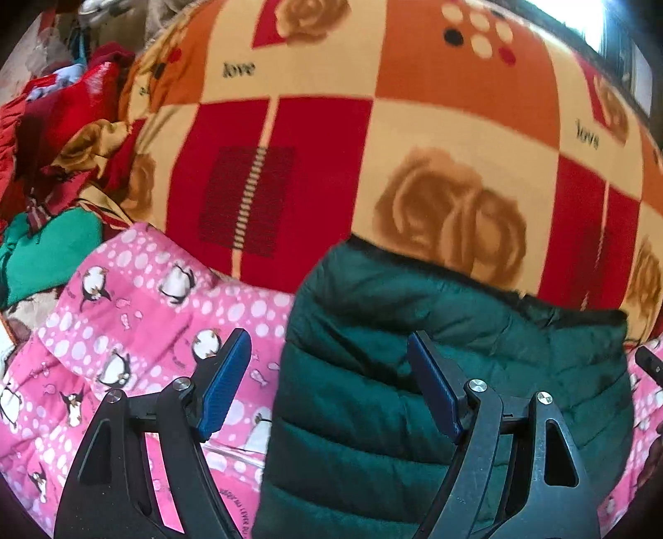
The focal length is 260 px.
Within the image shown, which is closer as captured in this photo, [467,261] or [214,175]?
[467,261]

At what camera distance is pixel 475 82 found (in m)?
0.207

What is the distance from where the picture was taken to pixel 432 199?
0.259 m

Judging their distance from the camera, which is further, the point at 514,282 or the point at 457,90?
the point at 514,282

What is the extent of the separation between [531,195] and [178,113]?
1.696 feet

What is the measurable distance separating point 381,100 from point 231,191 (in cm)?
21.8

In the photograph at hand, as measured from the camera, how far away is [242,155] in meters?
0.298

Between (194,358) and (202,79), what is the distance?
0.392 meters

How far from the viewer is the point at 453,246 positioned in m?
0.265

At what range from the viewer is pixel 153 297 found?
256mm

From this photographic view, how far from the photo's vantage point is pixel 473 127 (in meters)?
0.228

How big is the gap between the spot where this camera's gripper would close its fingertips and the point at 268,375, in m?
0.122

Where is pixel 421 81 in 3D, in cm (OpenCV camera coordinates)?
(11.1, -22.6, 22.6)

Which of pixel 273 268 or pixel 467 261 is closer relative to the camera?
pixel 467 261

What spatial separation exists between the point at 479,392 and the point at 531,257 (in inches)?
11.12

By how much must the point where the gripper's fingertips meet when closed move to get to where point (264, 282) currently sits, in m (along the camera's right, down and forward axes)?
(-0.079, -0.022, 0.179)

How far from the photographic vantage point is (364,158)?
0.269m

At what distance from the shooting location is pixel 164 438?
4.7 centimetres

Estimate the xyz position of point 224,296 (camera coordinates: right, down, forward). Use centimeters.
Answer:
(-11.9, 2.8, 27.5)

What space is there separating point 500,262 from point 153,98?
1.895 ft

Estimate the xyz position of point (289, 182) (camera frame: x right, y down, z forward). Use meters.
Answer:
(-0.046, -0.108, 0.291)

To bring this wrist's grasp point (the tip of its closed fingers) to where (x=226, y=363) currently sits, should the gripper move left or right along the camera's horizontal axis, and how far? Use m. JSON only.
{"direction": "left", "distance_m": 0.038}

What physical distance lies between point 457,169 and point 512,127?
10.5cm

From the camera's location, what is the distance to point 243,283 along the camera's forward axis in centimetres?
31.0

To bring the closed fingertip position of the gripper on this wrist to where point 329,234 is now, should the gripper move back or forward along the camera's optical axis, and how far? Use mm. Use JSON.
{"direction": "forward", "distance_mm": 158}
